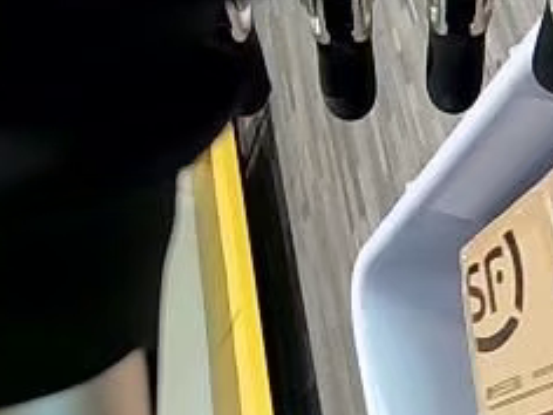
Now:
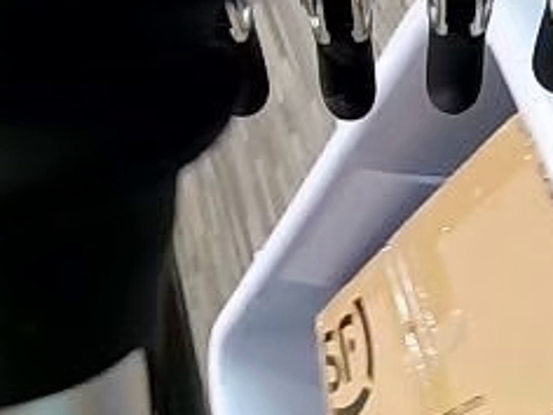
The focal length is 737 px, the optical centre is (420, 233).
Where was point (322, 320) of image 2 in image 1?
[467, 253]
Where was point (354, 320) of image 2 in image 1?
[504, 252]
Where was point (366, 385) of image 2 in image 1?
[514, 315]
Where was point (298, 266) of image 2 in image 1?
[450, 197]
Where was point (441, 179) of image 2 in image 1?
out of view
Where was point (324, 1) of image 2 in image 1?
on the gripper
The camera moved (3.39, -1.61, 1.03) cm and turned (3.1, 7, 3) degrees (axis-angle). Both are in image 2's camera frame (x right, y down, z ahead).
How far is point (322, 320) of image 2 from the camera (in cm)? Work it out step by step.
Match in image 1: (467, 253)
Lens distortion: small
Without the rotation = (467, 253) rotated by (-3.1, -7, -3) degrees = (379, 293)
Shift in x = 379 − 322 = 57 px
Pixels from centre = 379 − 420 = -41 px
Depth = (focal length × move right − pixels from centre × move ahead) / shift = (737 × 3.39 − (-41) × 1.03) / 57 = (2498.43 − (-42.23)) / 57 = 2540.66 / 57 = 44.6 cm
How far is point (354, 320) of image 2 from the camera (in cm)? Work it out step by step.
Match in image 1: (504, 252)
Lens distortion: small
Without the rotation = (504, 252) rotated by (-3.1, -7, -3) degrees = (416, 290)
Shift in x = 416 − 354 = 62 px
Pixels from centre = 416 − 420 = -4 px
Depth = (focal length × move right − pixels from centre × move ahead) / shift = (737 × 3.39 − (-4) × 1.03) / 62 = (2498.43 − (-4.12)) / 62 = 2502.55 / 62 = 40.4 cm
